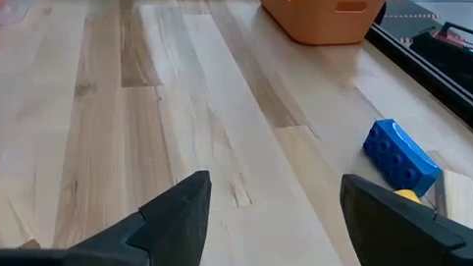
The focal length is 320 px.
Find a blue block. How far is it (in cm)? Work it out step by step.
Pixel: (401, 160)
Edge pixels: (371, 130), (427, 189)
Apparent size = sqrt((427 - 371)**2 + (189 - 130)**2) = 81 px
Actual size ~ 6.5 cm
Depth = focal length * actual size / apparent size = 320 * 6.5 / 81 = 25.7 cm
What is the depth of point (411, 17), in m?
3.037
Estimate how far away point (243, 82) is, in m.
0.357
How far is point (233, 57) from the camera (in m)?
0.396
